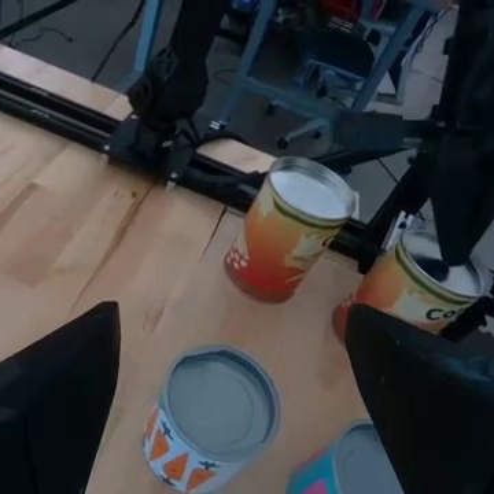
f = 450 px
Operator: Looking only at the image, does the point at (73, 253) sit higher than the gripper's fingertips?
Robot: Yes.
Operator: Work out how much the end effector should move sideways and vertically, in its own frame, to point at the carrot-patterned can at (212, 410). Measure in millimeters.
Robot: The gripper should go 4mm to the left and 106mm down.
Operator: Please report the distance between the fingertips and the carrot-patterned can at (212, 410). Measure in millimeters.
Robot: Around 144mm, I'd say.
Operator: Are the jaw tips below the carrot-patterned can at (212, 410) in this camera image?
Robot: No.
